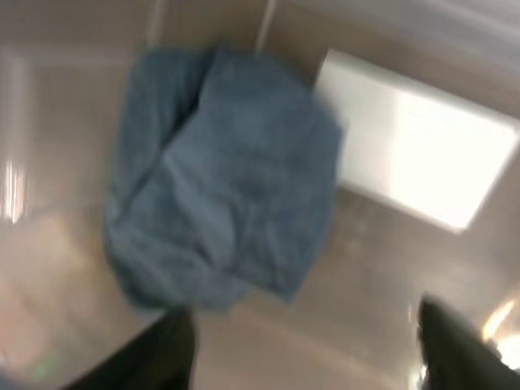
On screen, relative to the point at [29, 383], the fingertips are higher.
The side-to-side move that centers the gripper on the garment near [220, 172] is 0.042 metres left.
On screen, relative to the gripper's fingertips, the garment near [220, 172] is higher.
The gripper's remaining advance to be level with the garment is 0.118 metres.
